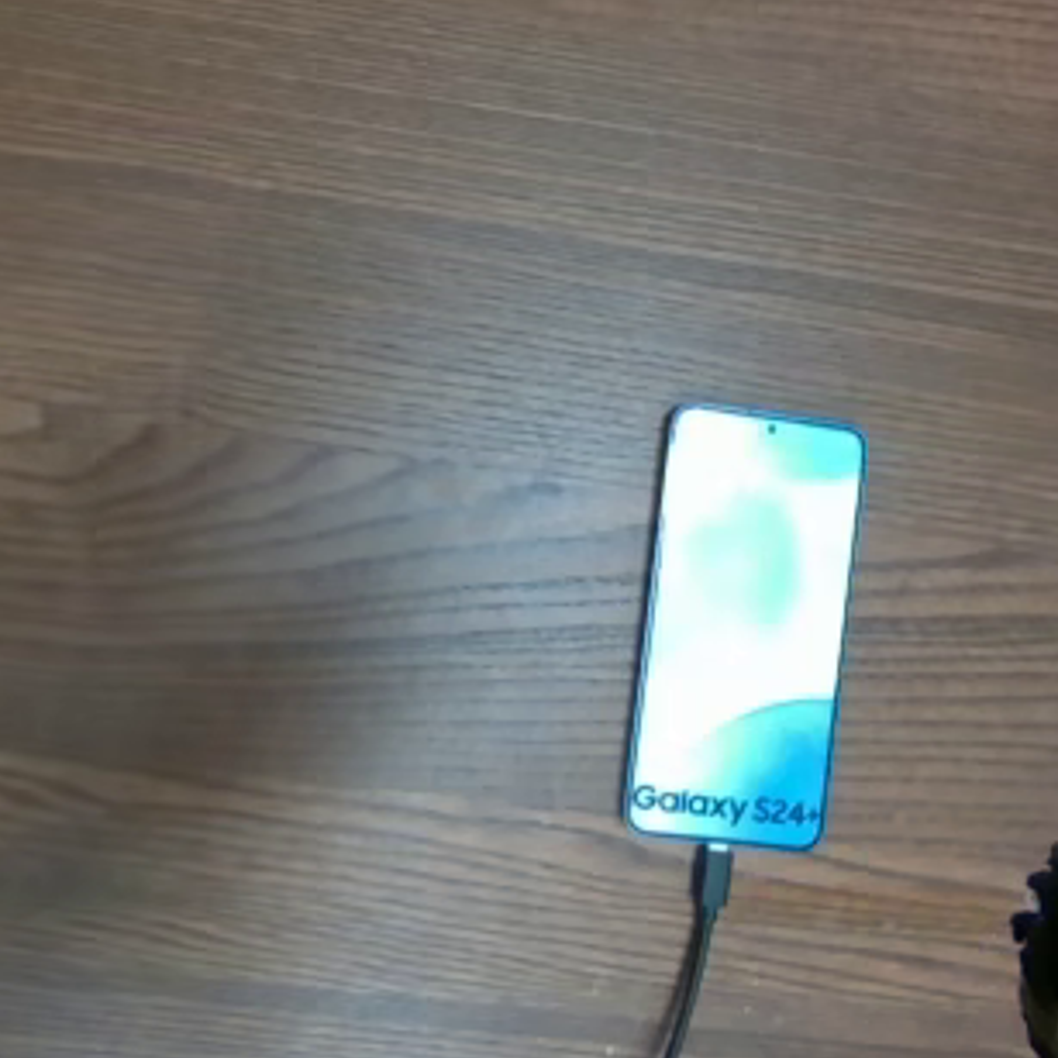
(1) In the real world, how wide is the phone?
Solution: 7.5 centimetres
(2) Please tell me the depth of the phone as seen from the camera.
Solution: 41.1 centimetres
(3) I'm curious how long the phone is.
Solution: 15.7 centimetres
